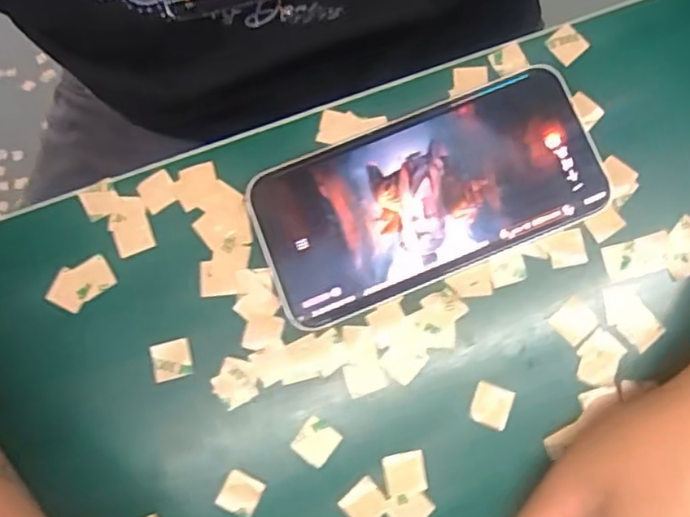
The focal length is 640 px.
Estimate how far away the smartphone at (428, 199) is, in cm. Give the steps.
Edge pixels: (266, 261), (587, 134)
Real span across the view ≈ 14.8 cm
Span in the image = √((587 - 266)² + (261 - 134)²) = 345 px
Depth = focal length × real span / span in the image = 640 × 14.8 / 345 = 27.5 cm
